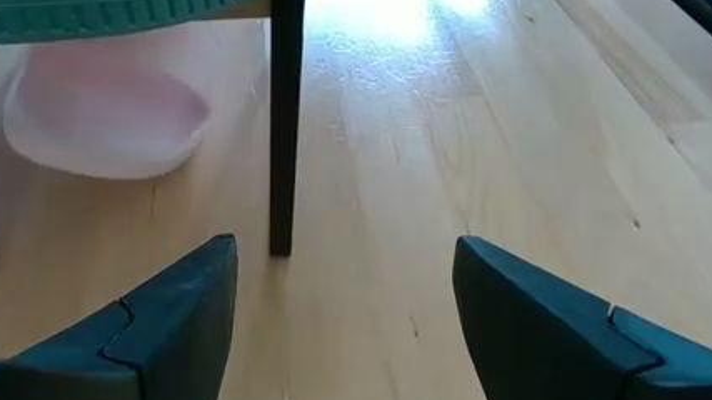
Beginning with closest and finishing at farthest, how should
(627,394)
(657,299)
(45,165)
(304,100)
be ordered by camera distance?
(627,394) < (657,299) < (45,165) < (304,100)

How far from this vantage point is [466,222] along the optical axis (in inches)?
11.53

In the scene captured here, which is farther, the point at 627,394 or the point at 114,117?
the point at 114,117

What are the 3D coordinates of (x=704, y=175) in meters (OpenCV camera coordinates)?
(0.195, -0.014, 0.324)

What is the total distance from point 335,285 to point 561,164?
15.5 centimetres

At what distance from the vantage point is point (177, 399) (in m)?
0.070

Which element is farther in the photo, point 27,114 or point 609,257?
point 27,114

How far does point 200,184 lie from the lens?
303 mm

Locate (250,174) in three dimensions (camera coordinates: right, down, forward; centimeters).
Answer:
(-6.2, -1.5, 30.9)

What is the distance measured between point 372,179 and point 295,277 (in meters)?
0.078

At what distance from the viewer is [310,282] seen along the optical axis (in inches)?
10.37

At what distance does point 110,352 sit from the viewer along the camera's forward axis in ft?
0.195

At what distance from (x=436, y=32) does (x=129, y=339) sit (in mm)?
392

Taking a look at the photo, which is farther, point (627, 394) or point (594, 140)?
point (594, 140)

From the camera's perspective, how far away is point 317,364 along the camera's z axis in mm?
237

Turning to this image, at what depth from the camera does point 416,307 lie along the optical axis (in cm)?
25.8

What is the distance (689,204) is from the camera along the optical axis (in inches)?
12.18

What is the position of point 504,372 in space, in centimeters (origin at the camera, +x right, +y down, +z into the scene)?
(2.3, 2.7, 9.1)

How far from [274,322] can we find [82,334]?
190mm

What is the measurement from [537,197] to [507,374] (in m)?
0.232

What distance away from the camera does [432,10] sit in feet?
1.441

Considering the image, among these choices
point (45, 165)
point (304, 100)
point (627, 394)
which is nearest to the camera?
point (627, 394)

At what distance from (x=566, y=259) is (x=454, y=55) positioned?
0.180 metres
